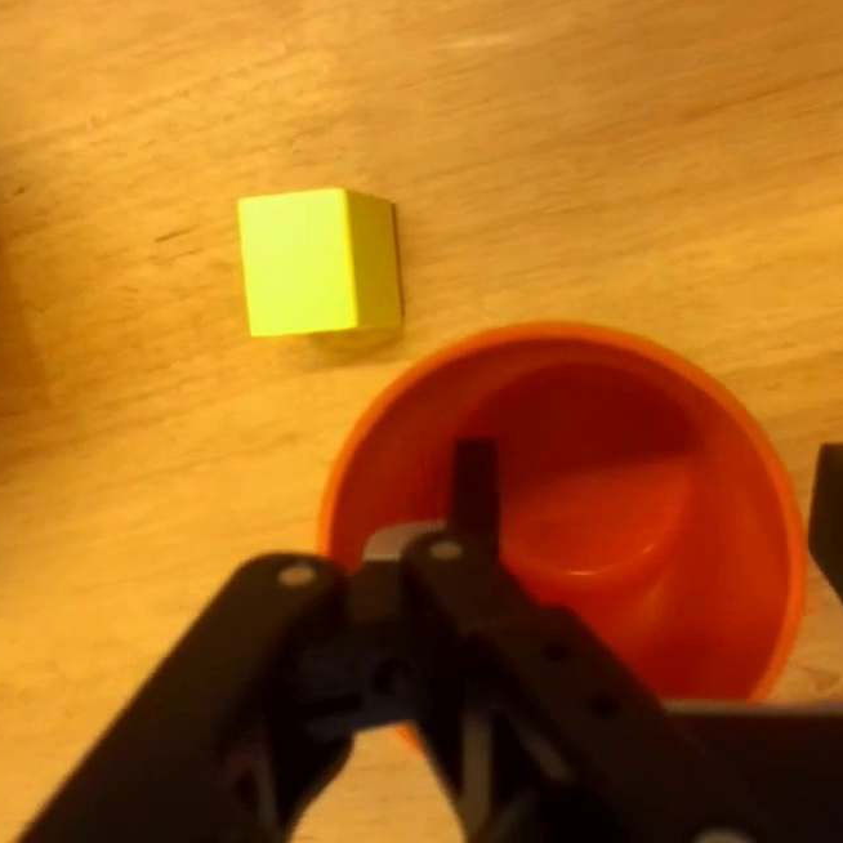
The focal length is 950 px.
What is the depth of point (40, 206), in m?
0.271
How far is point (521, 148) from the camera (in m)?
0.250
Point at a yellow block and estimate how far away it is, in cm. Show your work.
Pixel: (300, 262)
Endpoints: (243, 273), (397, 260)
Size in pixels = sqrt((397 - 243)^2 + (273 - 260)^2) = 155 px
True size: about 4.0 cm
Depth = focal length * true size / size in pixels = 950 * 4.0 / 155 = 24.5 cm
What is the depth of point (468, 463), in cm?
15.1
